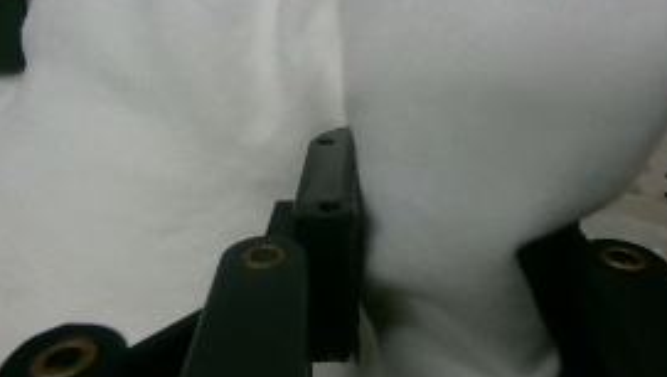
Query: How far does the camera sit from point (395, 89)? No need to be exact.
Result: ~3 inches
Query: Is the pillow at (527, 40) more remote from the camera than point (45, 284)? True or false?
Result: false
Query: Which is closer: point (604, 321), point (139, 173)?
Result: point (604, 321)
Query: camera to point (609, 40) distance pls
No need to be exact.
Result: ~2 inches
Query: Checking: how far is point (409, 168) from my camera right now? No need to be exact.
Result: ~3 inches
Query: How far off is point (409, 168) from the pillow at (527, 40)? No need to be exact.
Result: ~1 inch
Query: How far is point (609, 40) located from point (139, 173)? No need to be exact.
Result: ~4 inches
